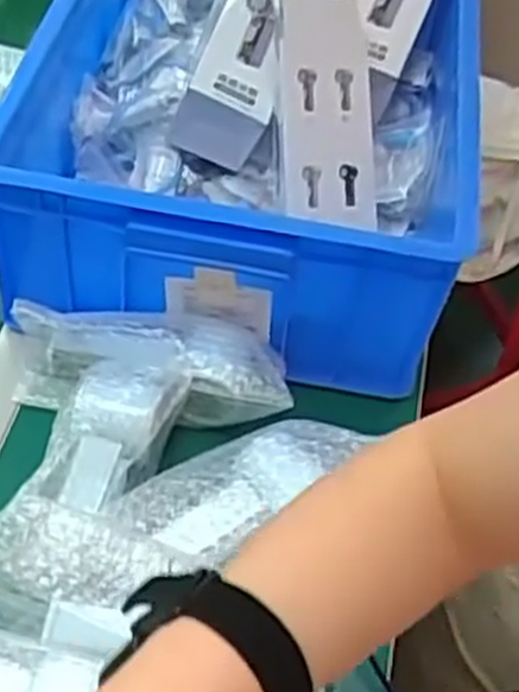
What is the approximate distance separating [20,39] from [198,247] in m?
1.133

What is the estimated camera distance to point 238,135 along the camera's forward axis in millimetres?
779

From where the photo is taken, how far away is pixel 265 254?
0.618 m

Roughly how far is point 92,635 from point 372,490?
9.50 inches

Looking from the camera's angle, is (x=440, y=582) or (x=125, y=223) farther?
(x=125, y=223)

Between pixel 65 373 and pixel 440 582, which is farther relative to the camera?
pixel 65 373

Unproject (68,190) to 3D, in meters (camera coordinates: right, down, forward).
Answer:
(-0.128, -0.103, 0.608)

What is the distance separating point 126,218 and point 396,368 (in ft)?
0.767

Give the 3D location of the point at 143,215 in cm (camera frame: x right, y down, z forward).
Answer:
(-7.8, -8.7, 61.2)

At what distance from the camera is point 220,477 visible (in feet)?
1.954

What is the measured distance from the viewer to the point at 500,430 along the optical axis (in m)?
0.352

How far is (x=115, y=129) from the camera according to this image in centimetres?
80.6

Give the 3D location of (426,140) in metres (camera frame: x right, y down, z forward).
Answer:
(0.143, -0.176, 0.815)

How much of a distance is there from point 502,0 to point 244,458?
1121 mm

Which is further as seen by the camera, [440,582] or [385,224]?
[385,224]

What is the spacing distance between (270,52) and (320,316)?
24.4 cm

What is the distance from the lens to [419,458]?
1.194 ft

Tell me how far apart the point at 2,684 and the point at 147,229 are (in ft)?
0.993

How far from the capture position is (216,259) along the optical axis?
62.8 cm

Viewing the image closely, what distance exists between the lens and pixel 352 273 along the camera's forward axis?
0.632 meters

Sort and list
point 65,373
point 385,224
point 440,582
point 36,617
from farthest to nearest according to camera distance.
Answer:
point 385,224 → point 65,373 → point 36,617 → point 440,582

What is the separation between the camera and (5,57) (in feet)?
2.845

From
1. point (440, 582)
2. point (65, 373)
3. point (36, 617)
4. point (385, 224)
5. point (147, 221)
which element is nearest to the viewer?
point (440, 582)
